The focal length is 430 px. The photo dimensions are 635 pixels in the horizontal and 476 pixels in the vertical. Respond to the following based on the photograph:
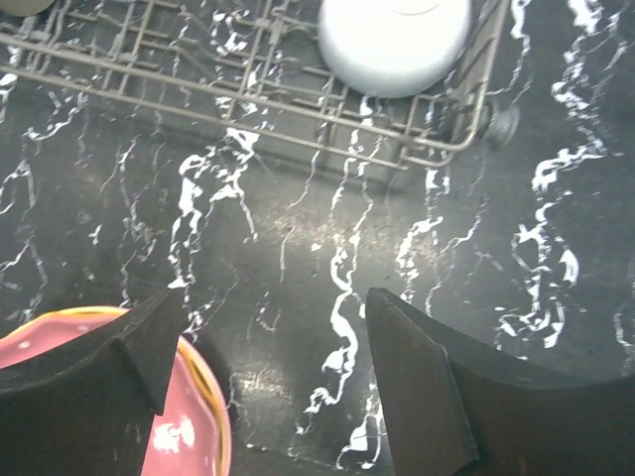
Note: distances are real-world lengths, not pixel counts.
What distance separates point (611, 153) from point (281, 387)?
326 mm

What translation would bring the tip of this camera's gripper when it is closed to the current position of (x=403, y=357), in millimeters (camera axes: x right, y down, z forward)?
(42, 10, -40)

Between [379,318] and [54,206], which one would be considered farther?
[54,206]

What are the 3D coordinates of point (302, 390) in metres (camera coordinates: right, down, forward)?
(-0.013, 0.119, 0.336)

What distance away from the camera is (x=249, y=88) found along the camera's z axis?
1.176 feet

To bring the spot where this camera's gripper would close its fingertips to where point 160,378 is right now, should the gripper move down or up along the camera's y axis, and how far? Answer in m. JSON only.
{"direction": "down", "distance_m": 0.021}

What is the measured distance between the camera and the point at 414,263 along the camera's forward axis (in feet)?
1.154

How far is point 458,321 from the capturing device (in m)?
0.347

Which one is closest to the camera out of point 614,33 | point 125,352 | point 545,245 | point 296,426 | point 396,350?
point 125,352

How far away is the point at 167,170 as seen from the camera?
0.353 meters

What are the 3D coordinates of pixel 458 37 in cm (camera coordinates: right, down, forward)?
(10.1, -14.6, 32.2)

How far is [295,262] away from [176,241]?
0.100 m

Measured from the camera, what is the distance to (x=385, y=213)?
14.00 inches

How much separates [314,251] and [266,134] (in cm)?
10.2

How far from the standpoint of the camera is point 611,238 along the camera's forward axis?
360 mm

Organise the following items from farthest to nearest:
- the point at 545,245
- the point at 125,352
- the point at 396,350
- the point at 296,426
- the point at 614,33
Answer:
the point at 614,33 → the point at 545,245 → the point at 296,426 → the point at 396,350 → the point at 125,352

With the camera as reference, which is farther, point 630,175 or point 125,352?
point 630,175

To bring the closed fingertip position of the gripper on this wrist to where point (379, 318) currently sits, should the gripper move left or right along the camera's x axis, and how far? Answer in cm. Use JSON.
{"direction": "right", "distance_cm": 4.0}

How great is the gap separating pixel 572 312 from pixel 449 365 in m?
0.323

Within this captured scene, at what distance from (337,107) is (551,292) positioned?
0.224 m

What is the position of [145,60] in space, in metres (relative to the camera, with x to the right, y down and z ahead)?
(-0.151, -0.155, 0.365)

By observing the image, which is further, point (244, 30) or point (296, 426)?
point (244, 30)

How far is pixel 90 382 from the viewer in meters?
0.075

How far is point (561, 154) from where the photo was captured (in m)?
0.367

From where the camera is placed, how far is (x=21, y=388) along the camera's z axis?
0.061m

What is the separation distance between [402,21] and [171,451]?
0.334m

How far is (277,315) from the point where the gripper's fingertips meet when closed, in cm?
20.0
